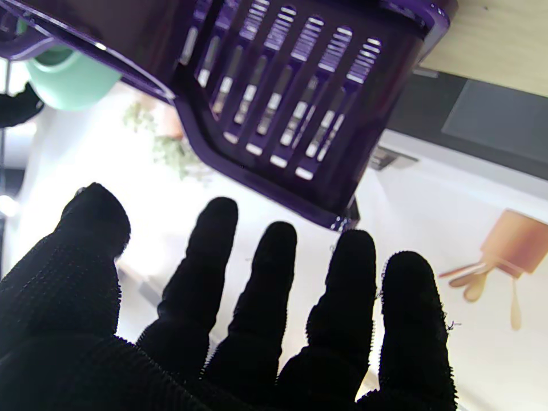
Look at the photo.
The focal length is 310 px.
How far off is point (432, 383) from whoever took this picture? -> 92 mm
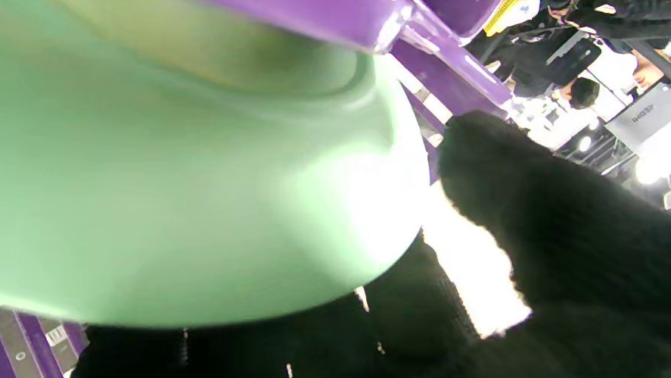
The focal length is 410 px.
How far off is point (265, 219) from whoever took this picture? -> 78 mm
